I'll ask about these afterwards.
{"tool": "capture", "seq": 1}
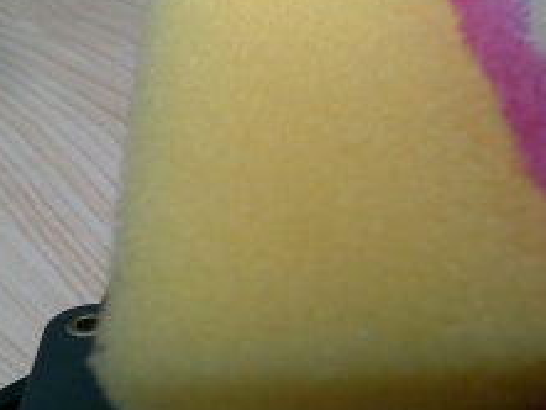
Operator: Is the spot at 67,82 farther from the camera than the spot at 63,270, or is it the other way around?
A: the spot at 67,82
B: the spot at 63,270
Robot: A
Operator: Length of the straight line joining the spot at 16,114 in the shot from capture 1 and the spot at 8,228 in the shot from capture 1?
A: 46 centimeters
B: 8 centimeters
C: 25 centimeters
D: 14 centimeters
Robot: B
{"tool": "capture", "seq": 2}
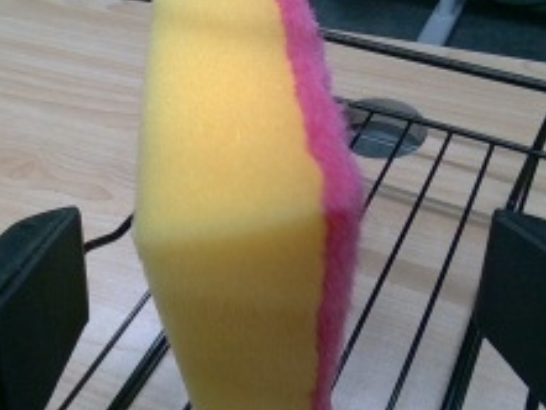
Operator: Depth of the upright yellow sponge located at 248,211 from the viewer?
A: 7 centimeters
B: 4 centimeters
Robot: A
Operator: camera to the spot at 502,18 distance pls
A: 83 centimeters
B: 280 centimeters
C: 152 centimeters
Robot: C
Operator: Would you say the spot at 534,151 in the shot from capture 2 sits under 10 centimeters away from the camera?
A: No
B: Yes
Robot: A
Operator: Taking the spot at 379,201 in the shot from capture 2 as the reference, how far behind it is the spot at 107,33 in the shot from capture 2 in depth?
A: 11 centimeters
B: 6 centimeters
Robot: A
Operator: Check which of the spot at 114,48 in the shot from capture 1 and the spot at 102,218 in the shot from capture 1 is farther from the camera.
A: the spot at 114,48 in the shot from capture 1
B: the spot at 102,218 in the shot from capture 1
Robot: A
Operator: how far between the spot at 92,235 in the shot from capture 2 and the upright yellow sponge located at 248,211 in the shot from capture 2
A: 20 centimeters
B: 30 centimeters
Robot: A
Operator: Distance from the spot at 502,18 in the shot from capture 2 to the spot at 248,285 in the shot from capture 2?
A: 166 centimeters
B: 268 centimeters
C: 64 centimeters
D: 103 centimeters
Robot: A
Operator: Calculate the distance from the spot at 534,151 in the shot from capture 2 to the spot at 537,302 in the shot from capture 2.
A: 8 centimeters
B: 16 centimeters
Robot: B
